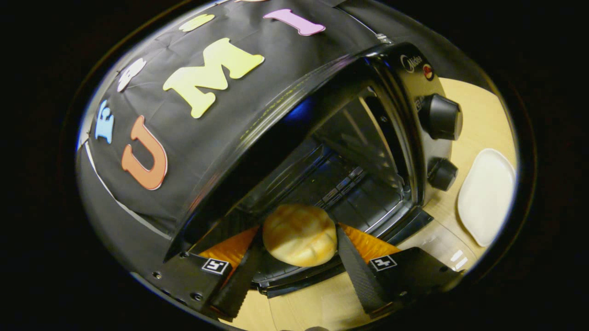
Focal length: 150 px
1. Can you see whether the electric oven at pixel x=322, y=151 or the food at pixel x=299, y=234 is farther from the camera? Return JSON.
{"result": "electric oven"}
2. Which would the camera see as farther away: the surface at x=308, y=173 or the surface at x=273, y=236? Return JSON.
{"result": "surface at x=308, y=173"}
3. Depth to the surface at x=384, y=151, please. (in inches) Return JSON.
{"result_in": 3.9}
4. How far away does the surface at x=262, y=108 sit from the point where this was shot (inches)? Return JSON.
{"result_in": 17.2}
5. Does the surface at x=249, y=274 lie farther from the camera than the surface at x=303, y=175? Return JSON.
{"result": false}
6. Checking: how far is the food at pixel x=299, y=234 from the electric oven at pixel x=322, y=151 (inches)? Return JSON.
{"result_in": 9.3}
